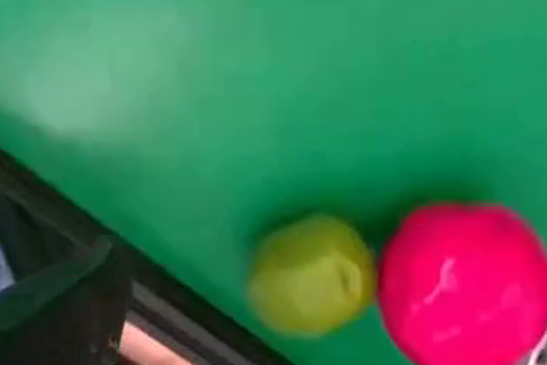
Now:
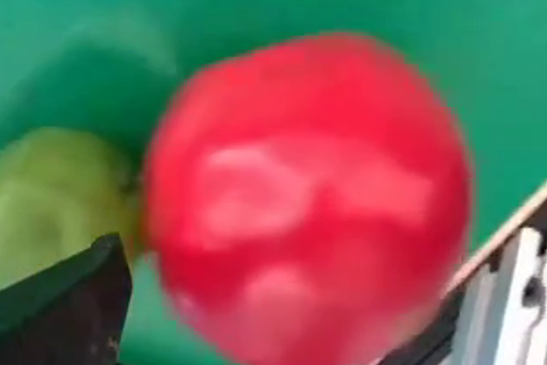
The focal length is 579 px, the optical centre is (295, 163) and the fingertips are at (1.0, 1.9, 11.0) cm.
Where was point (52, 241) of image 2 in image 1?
[345, 286]
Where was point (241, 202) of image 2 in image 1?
[438, 288]
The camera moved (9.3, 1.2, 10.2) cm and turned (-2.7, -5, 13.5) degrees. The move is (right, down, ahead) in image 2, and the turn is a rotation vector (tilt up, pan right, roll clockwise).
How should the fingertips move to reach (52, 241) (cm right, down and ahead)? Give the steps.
In image 1: (345, 286)
Lens distortion: small
With the camera's turn undone = (345, 286) rotated by (2.7, 5, -13.5) degrees = (420, 238)
Parallax in x = 420 - 52 = 368 px
Pixels from centre = 420 - 295 = 125 px
Depth = (focal length * move right - pixels from centre * move ahead) / parallax = (579 * 9.3 - 125 * 10.2) / 368 = (5384.7 - 1275) / 368 = 4109.7 / 368 = 11.2 cm
Right of the camera = (x - centre x) * depth / focal length = (52 - 295) * 11.2 / 579 = -4.7 cm
Down from the camera = (y - centre y) * depth / focal length = (241 - 163) * 11.2 / 579 = 1.5 cm
Offset = (right, down, depth) - fingertips = (-4.7, 1.5, 11.2) - (1.0, 1.9, 11.0) = (-5.7, -0.4, 0.2) cm
Between the fingers? no
